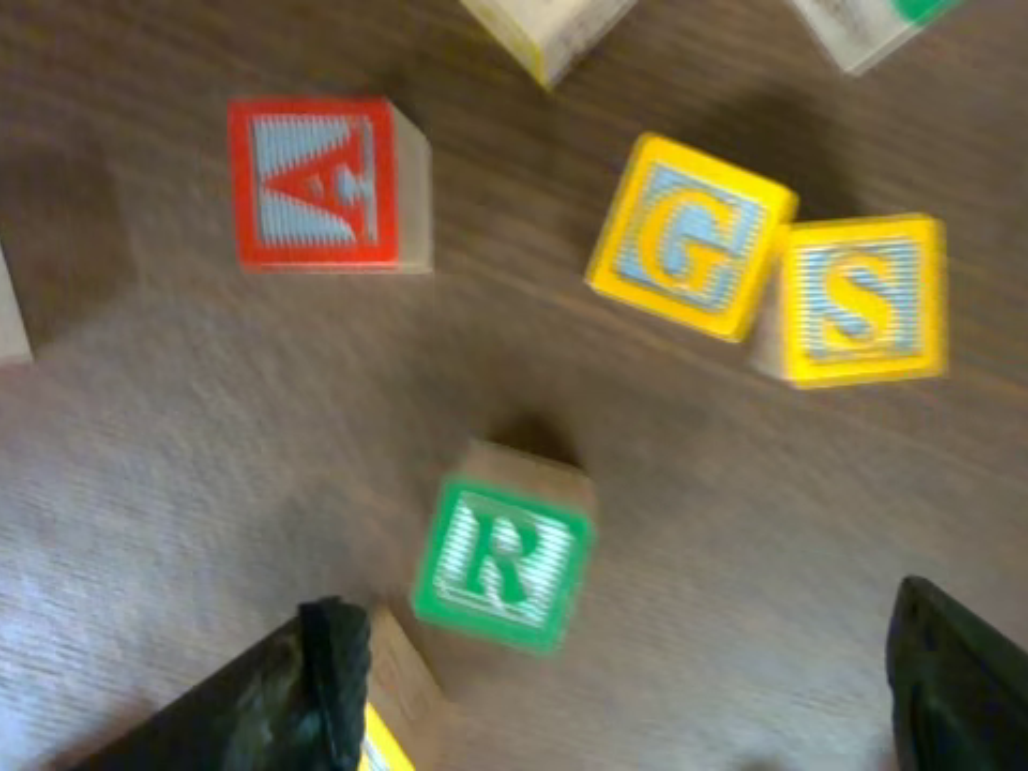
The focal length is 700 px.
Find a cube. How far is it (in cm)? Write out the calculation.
Location: (510, 538)
Edge pixels: (483, 638), (534, 456)
Size in the image = sqrt((534 - 483)^2 + (638 - 456)^2) = 189 px
Physical size: about 4.1 cm
Distance from the camera = focal length * physical size / size in the image = 700 * 4.1 / 189 = 15.2 cm
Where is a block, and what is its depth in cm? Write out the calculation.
Location: (330, 153)
Edge pixels: (234, 185), (429, 185)
Size in the image = 429 - 234 = 195 px
Physical size: about 3.8 cm
Distance from the camera = focal length * physical size / size in the image = 700 * 3.8 / 195 = 13.6 cm
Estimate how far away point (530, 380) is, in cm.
16.5
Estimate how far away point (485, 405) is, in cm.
16.6
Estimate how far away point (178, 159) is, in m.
0.156
